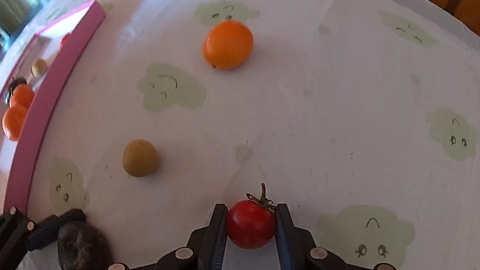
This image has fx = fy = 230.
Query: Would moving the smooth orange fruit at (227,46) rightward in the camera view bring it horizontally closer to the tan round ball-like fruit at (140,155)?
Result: No.
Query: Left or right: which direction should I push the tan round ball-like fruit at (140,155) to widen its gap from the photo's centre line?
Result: Left.
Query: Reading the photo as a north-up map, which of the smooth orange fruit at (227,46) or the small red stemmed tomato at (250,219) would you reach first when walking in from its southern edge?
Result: The small red stemmed tomato.
